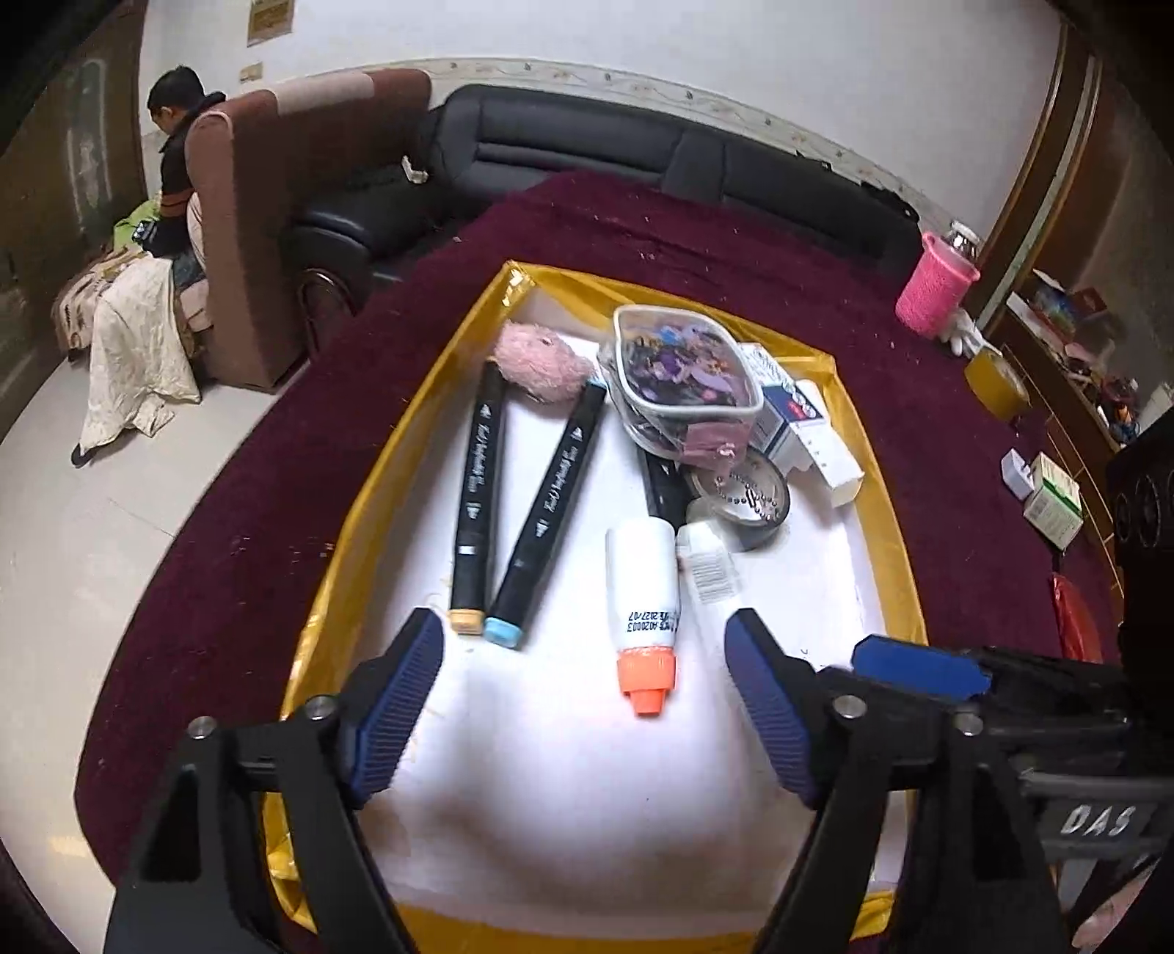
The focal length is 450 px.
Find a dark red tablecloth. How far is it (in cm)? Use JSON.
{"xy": [242, 558], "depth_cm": 14.6}
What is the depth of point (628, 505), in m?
0.203
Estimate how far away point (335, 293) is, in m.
1.025
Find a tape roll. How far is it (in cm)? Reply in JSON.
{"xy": [739, 503], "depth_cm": 19.5}
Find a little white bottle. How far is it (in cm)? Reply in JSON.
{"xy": [642, 585], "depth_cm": 15.3}
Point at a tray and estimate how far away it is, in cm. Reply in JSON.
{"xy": [346, 542], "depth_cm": 12.3}
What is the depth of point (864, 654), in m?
0.139
